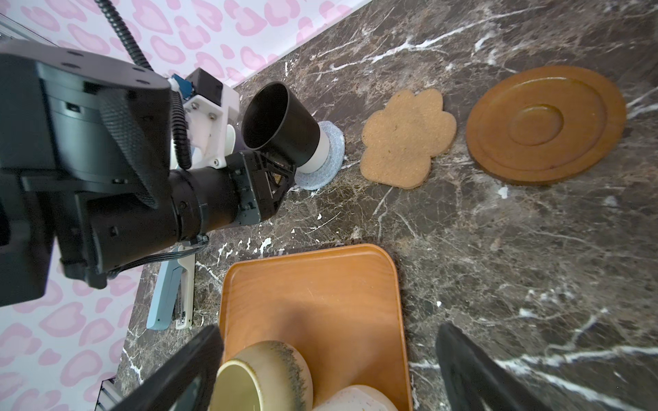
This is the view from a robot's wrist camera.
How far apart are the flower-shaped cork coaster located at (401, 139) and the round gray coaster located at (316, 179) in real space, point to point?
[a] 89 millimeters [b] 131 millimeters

b

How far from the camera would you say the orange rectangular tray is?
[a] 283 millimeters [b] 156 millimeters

a

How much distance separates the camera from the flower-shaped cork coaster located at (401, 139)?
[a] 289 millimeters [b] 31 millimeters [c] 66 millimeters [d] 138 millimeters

a

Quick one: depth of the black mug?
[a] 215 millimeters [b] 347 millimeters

b

